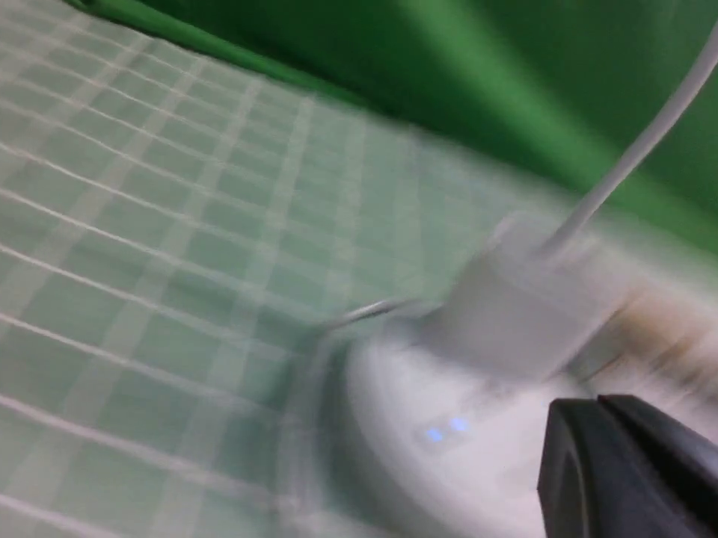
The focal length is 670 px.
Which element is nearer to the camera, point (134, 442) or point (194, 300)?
point (134, 442)

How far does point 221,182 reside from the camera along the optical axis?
17.57 inches

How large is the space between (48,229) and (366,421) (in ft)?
0.60

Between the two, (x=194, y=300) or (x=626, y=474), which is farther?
(x=194, y=300)

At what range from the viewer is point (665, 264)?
69.2 centimetres

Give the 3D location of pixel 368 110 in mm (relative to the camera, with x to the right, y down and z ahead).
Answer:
(9, -150, 642)

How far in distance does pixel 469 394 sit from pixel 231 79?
0.38m

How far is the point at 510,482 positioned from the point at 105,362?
0.612ft

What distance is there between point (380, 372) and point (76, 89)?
0.29m

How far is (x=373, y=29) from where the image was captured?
0.57 m

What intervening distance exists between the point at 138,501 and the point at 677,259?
1.986 feet

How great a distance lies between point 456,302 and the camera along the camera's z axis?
32.9cm

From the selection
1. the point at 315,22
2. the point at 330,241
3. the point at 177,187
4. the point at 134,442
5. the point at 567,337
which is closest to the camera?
the point at 134,442

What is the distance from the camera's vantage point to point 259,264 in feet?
1.29

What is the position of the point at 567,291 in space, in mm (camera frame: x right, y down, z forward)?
(100, 11, 328)

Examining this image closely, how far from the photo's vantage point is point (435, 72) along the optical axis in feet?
1.94

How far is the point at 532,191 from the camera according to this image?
649mm

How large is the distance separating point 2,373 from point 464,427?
0.20 meters

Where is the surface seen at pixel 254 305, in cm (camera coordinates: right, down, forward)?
(-5.6, 2.0, 36.3)

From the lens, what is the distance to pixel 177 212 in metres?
0.39

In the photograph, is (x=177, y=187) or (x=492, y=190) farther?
(x=492, y=190)

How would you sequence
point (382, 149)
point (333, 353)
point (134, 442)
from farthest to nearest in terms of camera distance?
point (382, 149)
point (333, 353)
point (134, 442)

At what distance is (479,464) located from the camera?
30.5 cm
